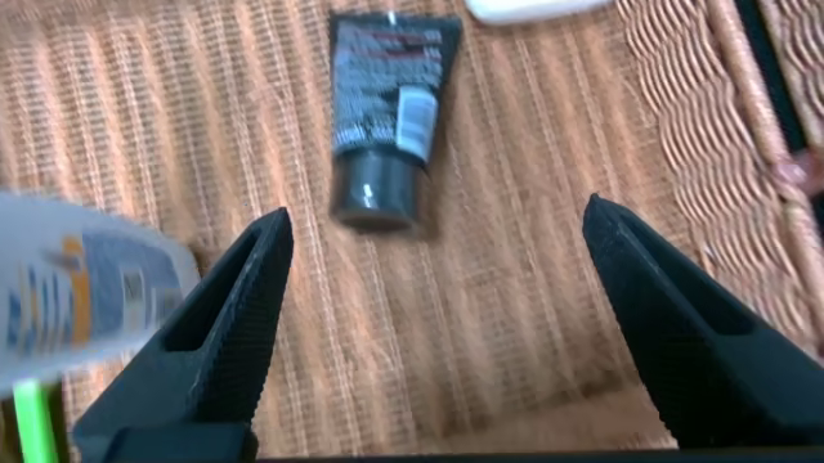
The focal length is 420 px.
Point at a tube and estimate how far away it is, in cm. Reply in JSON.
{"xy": [385, 109], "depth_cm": 20.2}
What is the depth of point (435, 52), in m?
0.225
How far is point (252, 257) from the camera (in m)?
0.097
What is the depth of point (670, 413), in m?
0.086
